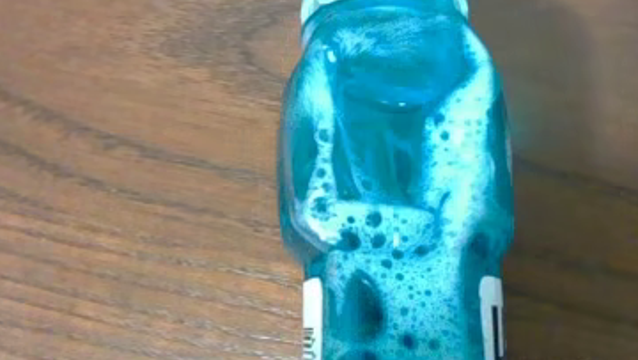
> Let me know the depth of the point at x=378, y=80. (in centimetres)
About 8.6 cm.
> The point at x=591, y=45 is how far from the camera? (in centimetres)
That's 14.0 cm.
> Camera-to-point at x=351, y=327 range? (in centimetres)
It's about 7.6 cm away.
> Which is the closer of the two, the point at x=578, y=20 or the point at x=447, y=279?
Pretty sure it's the point at x=447, y=279.
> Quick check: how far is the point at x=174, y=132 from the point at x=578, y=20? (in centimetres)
Straight line: 10.9 cm.
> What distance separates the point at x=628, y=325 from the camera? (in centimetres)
It's about 12.2 cm away.
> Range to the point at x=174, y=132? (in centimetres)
Roughly 16.0 cm.
